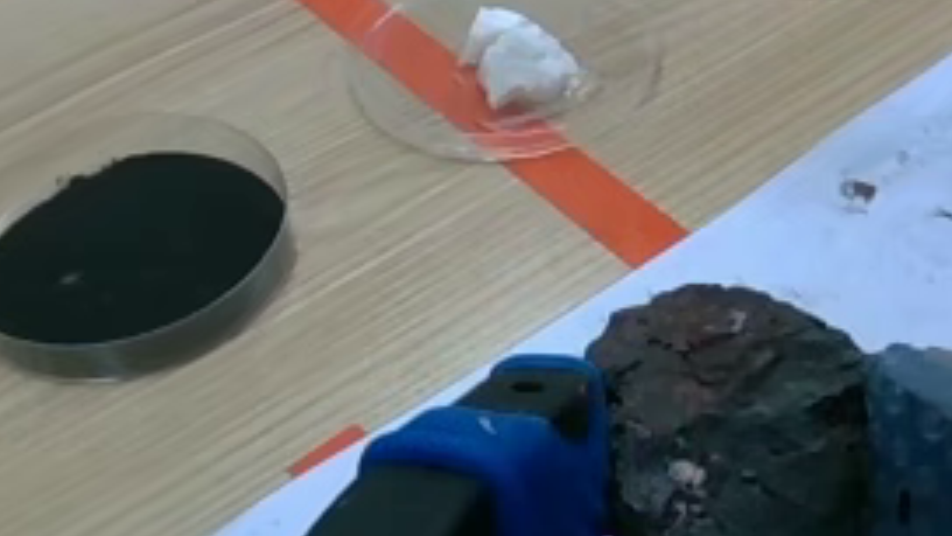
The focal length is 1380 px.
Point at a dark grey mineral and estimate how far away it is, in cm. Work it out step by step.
Position in the image: (740, 397)
Opposite edges: (614, 482), (867, 447)
Apparent size = √((867 − 614)² + (482 − 447)²) = 255 px
Real size ≈ 2.6 cm
Distance from the camera = focal length × real size ÷ apparent size = 1380 × 2.6 ÷ 255 = 14.1 cm
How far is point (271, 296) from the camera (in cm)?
34.7
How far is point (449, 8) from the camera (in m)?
0.425
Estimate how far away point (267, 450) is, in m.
0.315
